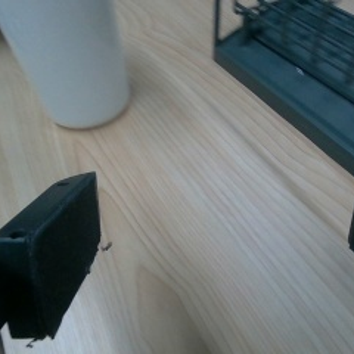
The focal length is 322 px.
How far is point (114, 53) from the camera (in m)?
0.207
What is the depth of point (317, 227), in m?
0.177
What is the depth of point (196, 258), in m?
0.167
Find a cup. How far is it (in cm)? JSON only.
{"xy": [64, 61], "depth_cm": 18.8}
